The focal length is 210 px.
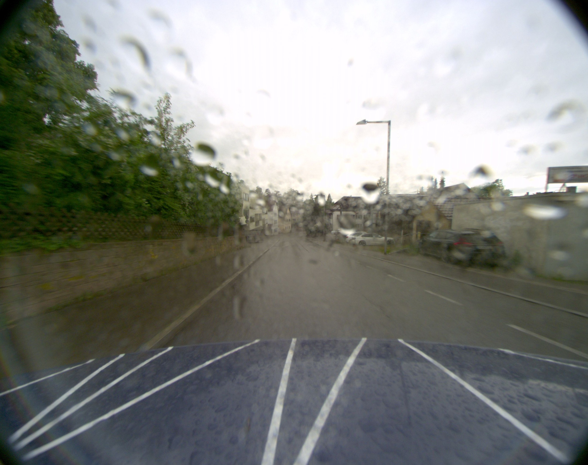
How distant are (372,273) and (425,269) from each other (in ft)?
7.64

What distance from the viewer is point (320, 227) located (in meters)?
56.8

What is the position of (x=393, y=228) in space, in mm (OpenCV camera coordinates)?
(11226, -737, 23455)

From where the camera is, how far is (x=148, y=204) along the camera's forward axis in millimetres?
7617

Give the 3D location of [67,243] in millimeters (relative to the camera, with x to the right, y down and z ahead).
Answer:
(-5384, 215, 4883)

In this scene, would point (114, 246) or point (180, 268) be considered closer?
point (114, 246)

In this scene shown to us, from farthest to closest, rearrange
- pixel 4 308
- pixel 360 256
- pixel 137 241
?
pixel 360 256 > pixel 137 241 > pixel 4 308

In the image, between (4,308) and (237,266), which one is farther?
(237,266)

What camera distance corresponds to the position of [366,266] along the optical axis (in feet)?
31.6

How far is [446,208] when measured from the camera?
1371 cm

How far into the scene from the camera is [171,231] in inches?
304

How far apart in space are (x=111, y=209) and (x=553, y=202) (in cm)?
1386

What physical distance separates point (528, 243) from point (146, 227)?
13.0 m

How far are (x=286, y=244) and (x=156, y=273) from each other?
2157 cm

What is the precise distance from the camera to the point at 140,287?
586 centimetres

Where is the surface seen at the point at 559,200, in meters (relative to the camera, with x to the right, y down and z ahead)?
(8.51, -1.11, 6.64)

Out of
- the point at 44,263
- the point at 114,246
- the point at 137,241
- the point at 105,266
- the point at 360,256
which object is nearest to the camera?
the point at 44,263

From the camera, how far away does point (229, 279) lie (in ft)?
23.3

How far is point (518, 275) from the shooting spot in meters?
7.47

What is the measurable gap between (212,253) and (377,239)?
1657cm

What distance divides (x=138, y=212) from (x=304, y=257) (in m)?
9.43

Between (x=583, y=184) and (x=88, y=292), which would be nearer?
(x=88, y=292)

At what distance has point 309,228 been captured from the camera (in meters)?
62.9
